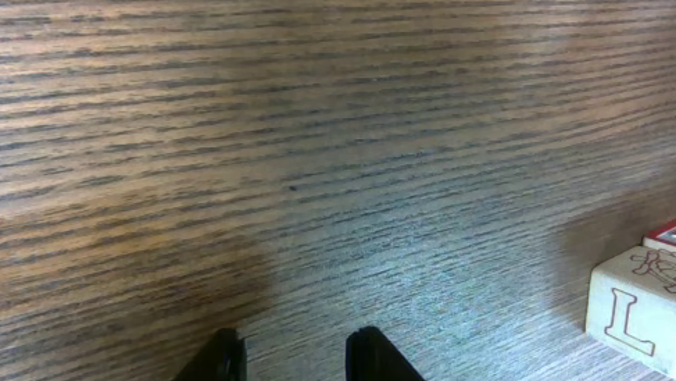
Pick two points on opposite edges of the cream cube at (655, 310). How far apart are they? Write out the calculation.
Actual size ≈ 4.0 cm
Opposite edges: (638, 360), (675, 256)
Apparent size = √((675 − 638)² + (360 − 256)²) = 110 px
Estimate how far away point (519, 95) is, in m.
0.125
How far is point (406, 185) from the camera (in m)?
0.114
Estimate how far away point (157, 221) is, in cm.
8.8
